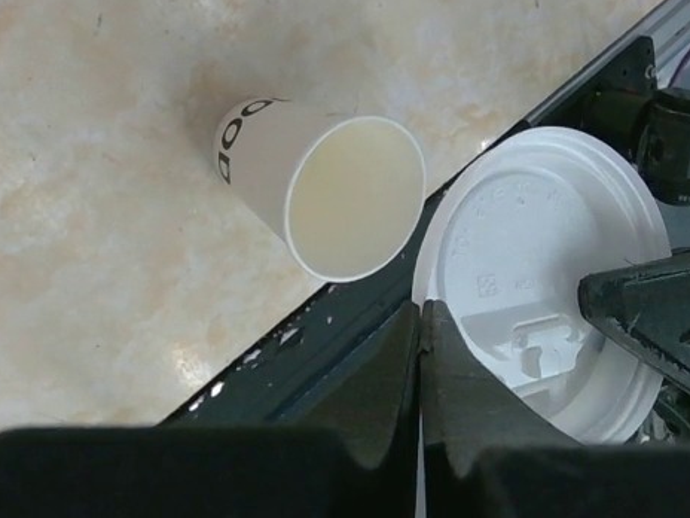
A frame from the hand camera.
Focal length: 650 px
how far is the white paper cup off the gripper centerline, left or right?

Left by 45 millimeters

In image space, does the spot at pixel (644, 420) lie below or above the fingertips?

Below

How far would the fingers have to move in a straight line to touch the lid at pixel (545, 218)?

Approximately 50 millimeters

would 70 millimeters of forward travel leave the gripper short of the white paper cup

Yes

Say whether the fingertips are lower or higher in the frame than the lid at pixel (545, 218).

Lower

